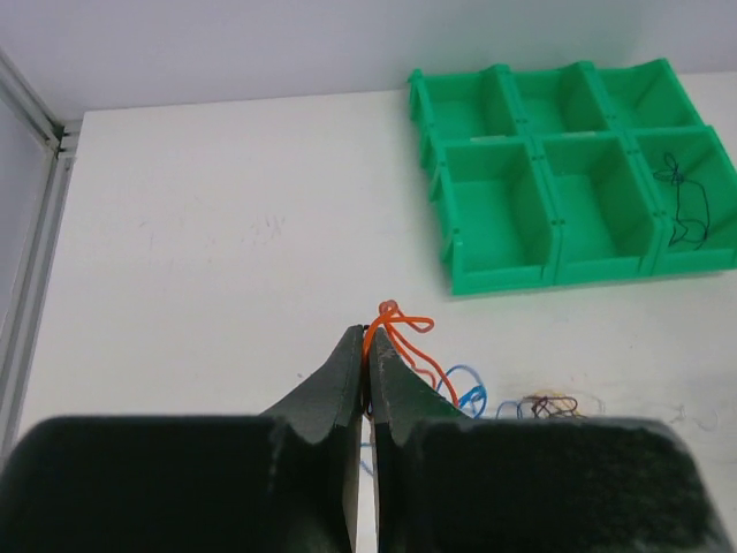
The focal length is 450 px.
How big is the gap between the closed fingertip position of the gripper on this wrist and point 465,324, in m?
0.397

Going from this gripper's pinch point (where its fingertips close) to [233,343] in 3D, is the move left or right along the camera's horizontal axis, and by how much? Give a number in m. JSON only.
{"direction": "left", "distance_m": 0.154}

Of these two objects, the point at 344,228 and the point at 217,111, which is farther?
the point at 217,111

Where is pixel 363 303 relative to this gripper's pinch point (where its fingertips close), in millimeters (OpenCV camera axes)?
(-8, 6, 386)

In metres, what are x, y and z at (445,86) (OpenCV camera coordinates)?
(0.107, -0.286, 0.653)

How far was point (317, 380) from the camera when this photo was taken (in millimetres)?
97

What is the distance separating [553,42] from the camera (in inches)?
25.53

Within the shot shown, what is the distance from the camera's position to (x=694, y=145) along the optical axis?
580 millimetres

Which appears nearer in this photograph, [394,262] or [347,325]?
[347,325]

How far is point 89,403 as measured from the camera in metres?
0.474

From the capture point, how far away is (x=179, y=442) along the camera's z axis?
0.107 ft

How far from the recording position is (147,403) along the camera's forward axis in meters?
0.477

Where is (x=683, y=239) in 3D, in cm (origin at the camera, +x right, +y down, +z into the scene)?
(40.7, -5.8, 58.3)

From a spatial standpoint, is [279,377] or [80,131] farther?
[80,131]

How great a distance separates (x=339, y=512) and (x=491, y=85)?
660 mm

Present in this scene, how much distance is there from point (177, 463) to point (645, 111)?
0.805 meters

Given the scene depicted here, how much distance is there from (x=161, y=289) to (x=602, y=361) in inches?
20.53

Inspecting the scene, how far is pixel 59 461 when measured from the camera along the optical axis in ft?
0.105

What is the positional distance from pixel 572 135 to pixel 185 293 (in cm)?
50.5

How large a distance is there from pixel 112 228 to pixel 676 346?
0.704 metres

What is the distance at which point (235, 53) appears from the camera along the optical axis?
1.985 feet

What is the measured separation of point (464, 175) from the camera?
0.594 m

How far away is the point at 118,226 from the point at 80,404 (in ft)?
0.736

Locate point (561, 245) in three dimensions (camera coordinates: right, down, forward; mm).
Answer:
(211, -42, 499)

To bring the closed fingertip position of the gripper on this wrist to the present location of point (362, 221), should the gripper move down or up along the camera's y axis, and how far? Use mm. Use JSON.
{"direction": "up", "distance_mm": 97}
